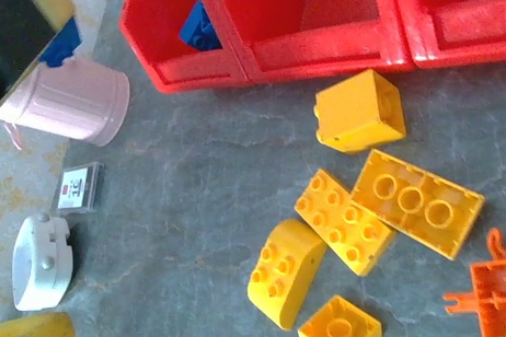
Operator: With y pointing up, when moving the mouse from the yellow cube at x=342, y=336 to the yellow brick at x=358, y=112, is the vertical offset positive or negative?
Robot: positive
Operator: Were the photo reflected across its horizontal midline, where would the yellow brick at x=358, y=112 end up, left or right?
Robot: right
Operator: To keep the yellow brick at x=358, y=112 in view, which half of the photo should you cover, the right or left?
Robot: left
